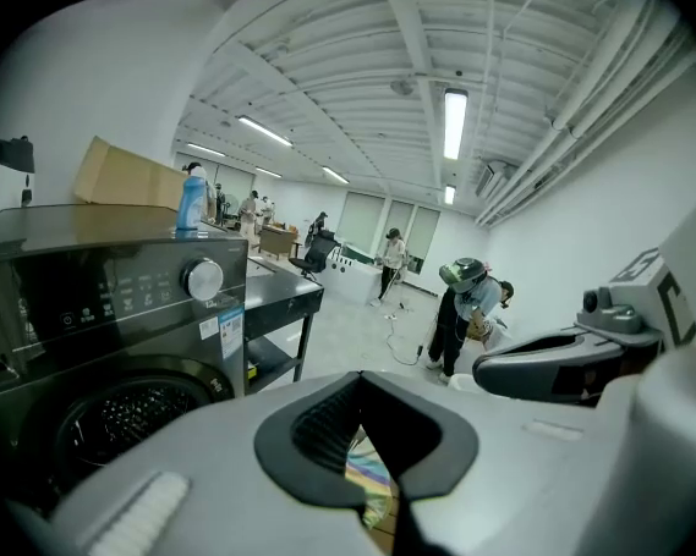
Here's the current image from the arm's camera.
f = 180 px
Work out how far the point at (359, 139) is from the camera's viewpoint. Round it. 10 ft
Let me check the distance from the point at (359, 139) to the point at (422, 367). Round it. 13 ft
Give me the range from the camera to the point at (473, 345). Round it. 6 ft
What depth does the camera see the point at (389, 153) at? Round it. 10 ft
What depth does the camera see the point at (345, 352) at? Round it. 6 ft
